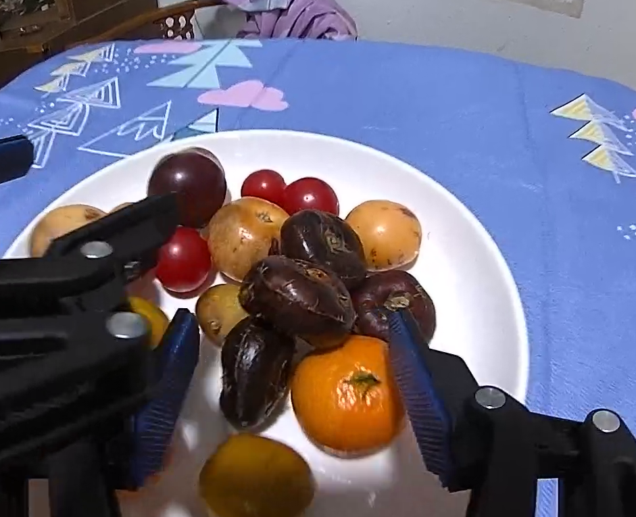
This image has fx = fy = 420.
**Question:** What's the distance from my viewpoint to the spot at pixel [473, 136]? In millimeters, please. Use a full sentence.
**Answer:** In this image, the depth of the spot at pixel [473, 136] is roughly 319 mm.

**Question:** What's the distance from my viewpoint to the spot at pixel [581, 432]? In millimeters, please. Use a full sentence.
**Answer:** In this image, the depth of the spot at pixel [581, 432] is roughly 73 mm.

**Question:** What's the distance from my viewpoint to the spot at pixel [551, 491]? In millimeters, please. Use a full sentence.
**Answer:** In this image, the depth of the spot at pixel [551, 491] is roughly 141 mm.

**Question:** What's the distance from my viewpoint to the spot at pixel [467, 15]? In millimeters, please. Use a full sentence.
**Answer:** In this image, the depth of the spot at pixel [467, 15] is roughly 1025 mm.

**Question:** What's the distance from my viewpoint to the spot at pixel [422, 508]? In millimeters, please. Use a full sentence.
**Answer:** In this image, the depth of the spot at pixel [422, 508] is roughly 124 mm.

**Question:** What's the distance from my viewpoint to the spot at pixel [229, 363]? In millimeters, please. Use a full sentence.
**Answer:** In this image, the depth of the spot at pixel [229, 363] is roughly 141 mm.

